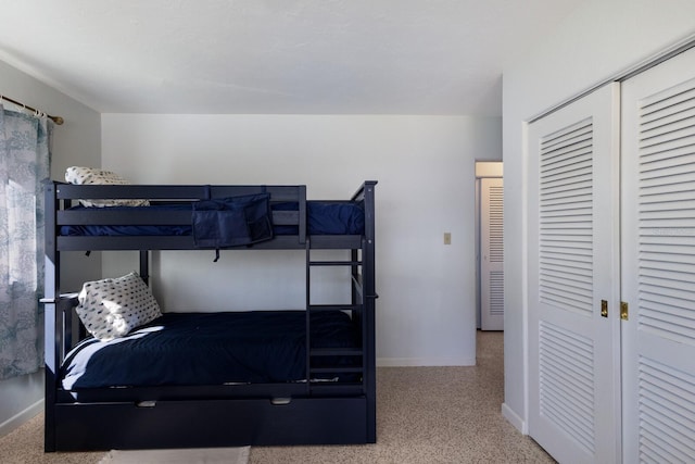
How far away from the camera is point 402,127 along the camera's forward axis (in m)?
3.10

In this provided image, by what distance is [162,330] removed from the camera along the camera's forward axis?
2203mm

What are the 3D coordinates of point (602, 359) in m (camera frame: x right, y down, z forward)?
(1.17, 0.58, 1.49)

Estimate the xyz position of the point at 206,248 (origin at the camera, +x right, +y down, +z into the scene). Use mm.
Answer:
(-807, 94, 1856)

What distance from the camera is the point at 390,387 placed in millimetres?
2684

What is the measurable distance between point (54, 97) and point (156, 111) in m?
0.70

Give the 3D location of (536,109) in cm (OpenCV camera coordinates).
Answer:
(110, -71, 187)

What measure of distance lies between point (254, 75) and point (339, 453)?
2503 mm

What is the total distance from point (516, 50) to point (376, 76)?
0.89 meters

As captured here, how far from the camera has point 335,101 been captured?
2.75 meters

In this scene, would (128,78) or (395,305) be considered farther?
(395,305)

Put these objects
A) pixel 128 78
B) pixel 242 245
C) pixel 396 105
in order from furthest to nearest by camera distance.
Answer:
pixel 396 105 > pixel 128 78 > pixel 242 245

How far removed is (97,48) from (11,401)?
7.58 feet

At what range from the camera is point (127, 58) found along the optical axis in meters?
2.05

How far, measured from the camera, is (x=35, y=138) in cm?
220

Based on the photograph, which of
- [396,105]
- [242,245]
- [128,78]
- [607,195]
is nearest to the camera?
[607,195]

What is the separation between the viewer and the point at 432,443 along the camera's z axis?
1967 millimetres

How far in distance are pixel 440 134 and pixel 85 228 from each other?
288cm

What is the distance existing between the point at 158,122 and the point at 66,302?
5.85 feet

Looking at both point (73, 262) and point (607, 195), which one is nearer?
point (607, 195)

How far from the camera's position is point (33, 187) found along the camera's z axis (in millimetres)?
2180

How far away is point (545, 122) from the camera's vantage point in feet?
6.00

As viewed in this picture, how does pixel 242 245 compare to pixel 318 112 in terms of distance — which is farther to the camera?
pixel 318 112
